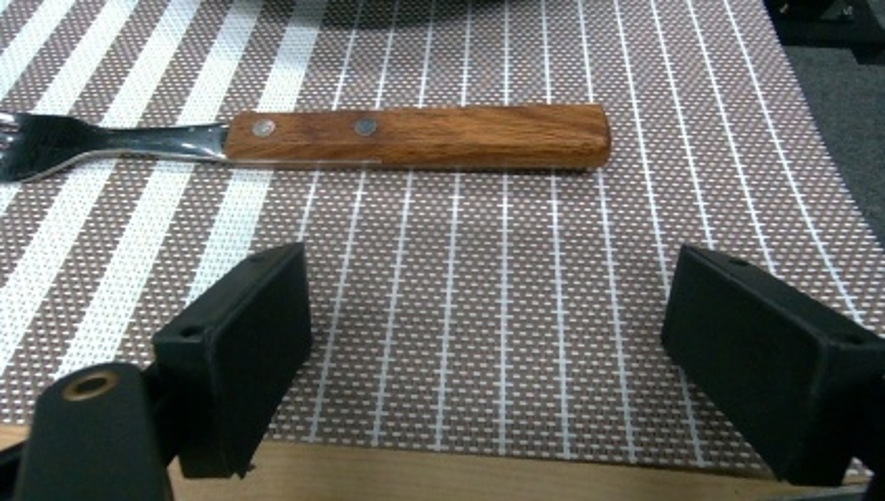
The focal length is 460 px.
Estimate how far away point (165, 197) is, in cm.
12.0
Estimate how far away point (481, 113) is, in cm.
11.5
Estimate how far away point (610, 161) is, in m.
0.12
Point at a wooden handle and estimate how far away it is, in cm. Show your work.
Position in the image: (418, 136)
Opposite edges: (228, 136), (608, 136)
Span in the image = 608 - 228 = 380 px
Actual span ~ 9.7 cm
Distance = focal length * actual span / span in the image = 460 * 9.7 / 380 = 11.7 cm
